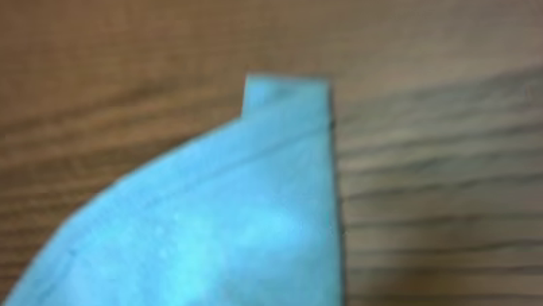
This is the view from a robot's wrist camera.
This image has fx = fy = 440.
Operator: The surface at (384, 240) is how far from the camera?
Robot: ~6.1 in.
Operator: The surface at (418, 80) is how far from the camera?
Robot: ~6.2 in.
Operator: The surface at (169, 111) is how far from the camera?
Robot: ~7.3 in.
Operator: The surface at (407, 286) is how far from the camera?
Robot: ~5.9 in.
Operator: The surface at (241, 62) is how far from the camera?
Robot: ~7.0 in.
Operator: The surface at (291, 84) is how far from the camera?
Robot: ~6.6 in.
